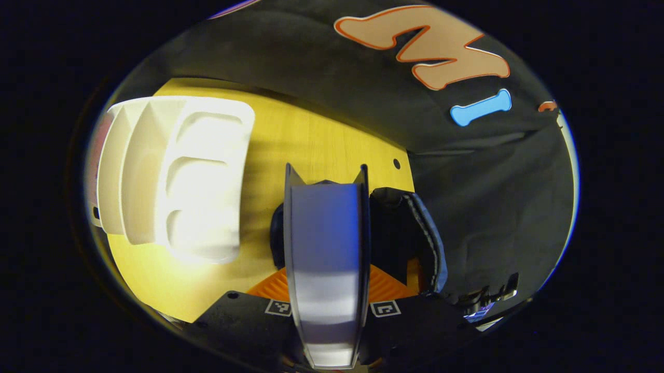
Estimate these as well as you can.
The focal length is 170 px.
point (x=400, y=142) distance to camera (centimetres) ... 64
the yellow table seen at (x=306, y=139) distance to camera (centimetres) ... 44
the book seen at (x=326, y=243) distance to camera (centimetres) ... 8
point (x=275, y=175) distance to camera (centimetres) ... 37
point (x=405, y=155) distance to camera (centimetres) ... 77
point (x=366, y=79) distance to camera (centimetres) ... 29
